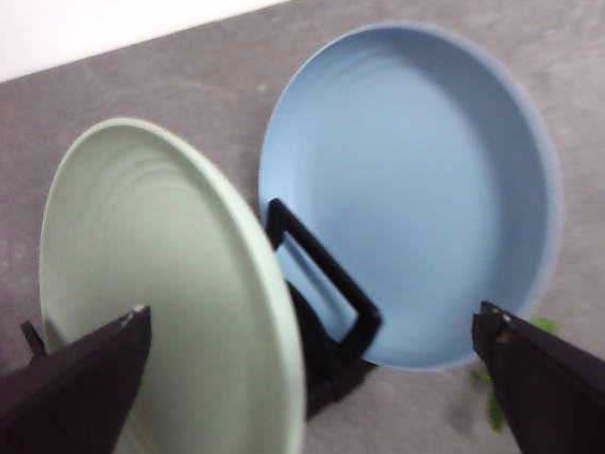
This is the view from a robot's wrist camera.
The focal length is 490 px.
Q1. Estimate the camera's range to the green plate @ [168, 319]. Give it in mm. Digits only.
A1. 233

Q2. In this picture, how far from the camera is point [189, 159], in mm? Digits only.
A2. 197

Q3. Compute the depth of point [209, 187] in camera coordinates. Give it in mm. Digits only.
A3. 197

